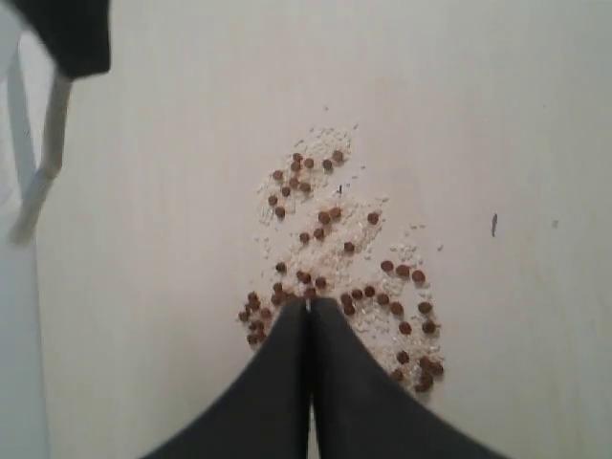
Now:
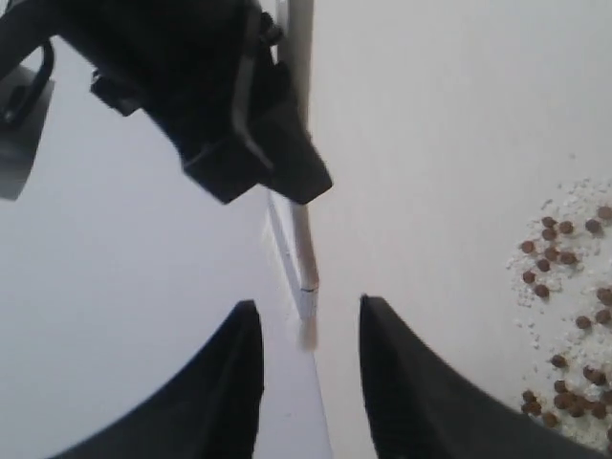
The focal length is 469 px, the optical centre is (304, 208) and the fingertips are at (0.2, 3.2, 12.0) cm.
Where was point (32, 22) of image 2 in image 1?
out of view
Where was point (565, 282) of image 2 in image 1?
[298, 206]
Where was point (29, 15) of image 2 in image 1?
out of view
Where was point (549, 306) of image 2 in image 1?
[282, 224]
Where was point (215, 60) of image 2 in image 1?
out of view
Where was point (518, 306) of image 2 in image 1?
[259, 223]
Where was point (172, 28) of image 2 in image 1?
out of view
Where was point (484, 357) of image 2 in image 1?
[222, 266]
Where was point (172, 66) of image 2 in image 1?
out of view
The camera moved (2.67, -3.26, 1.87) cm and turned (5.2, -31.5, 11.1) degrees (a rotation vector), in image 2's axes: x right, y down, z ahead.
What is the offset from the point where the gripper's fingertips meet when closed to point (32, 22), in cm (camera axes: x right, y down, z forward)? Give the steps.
In image 1: out of view, so can't triangulate
Estimated depth ≈ 13.2 cm
Right of the camera = (x - centre x) * depth / focal length = (32 - 304) * 13.2 / 469 = -7.7 cm
Down from the camera = (y - centre y) * depth / focal length = (22 - 208) * 13.2 / 469 = -5.2 cm
From the fingertips = (right, down, depth) - fingertips = (-7.7, -5.2, 13.2) - (0.2, 3.2, 12.0) = (-7.9, -8.4, 1.2) cm
Is that point where the fingertips would close? no
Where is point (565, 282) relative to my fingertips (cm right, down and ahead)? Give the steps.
In image 1: (298, 206)
Lens distortion: small
With the camera's turn undone = (298, 206) rotated by (-5.2, 31.5, -11.1) degrees = (586, 226)
Disparity in y = 226 - 282 = -56 px
Pixels from centre = 226 - 208 = 18 px
Depth = (focal length * move down - pixels from centre * move ahead) / disparity = (469 * (-3.26) - 18 * 1.87) / (-56) = (-1528.94 - 33.66) / (-56) = -1562.6 / (-56) = 27.9 cm
Right of the camera ≈ 15.3 cm
Down from the camera ≈ 4.4 cm
From the fingertips = (right, down, depth) - fingertips = (15.3, 4.4, 27.9) - (0.2, 3.2, 12.0) = (15.1, 1.2, 15.9) cm
Is that point where the fingertips would close? no
